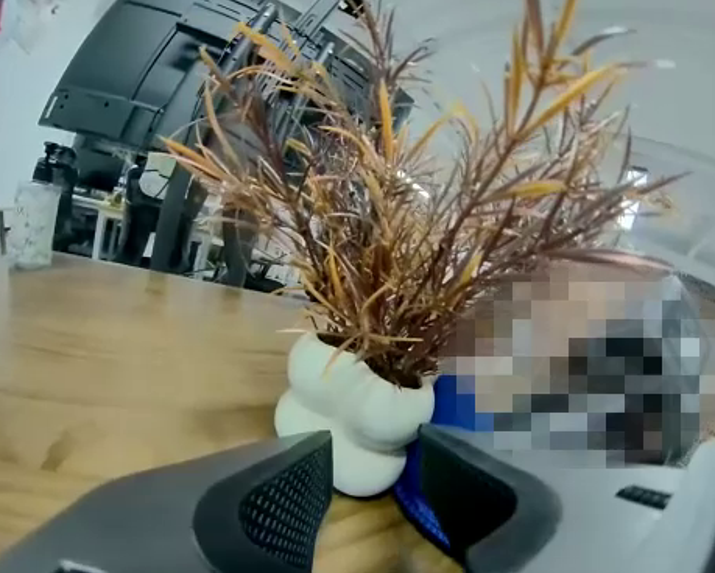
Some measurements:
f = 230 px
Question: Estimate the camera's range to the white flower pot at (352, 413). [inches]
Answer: 4.0 in

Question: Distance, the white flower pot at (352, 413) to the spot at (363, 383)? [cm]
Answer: 1.6 cm

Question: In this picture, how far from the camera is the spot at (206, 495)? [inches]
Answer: 1.5 in

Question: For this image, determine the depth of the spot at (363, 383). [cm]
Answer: 10.2 cm

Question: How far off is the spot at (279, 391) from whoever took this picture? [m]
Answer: 0.192 m

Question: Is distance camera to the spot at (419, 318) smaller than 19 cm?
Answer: yes

